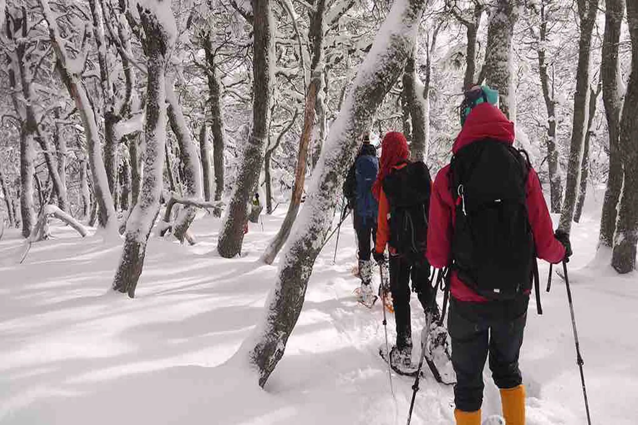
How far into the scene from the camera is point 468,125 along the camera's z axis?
2.54 meters

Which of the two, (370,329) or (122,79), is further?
(122,79)

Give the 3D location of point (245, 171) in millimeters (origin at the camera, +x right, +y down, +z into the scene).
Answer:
(-1231, -690, 6922)

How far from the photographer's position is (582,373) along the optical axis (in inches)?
110

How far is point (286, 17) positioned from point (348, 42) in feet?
5.87

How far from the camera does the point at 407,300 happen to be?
405cm

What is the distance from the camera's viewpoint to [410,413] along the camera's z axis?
2.69 metres

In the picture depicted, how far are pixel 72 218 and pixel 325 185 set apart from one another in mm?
7233

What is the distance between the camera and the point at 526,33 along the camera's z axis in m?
16.0

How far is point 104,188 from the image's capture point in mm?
8453

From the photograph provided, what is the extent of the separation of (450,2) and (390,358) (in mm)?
8005

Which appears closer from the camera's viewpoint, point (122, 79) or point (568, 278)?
point (568, 278)

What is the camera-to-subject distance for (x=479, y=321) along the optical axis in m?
2.49

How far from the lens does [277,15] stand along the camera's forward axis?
417 inches

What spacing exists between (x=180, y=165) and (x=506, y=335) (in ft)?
85.7

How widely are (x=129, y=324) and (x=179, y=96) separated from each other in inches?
418

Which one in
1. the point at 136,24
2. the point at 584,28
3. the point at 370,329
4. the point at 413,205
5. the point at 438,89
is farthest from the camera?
the point at 438,89

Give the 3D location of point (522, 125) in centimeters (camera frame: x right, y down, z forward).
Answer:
(1359, -581, 2745)

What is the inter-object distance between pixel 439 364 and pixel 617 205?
5.13 m

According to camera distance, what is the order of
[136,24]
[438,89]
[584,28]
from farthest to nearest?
[438,89] → [584,28] → [136,24]

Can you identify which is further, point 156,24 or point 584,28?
point 584,28

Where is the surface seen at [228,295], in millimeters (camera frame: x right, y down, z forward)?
(-1151, 1053, 5254)

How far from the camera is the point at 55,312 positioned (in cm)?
377
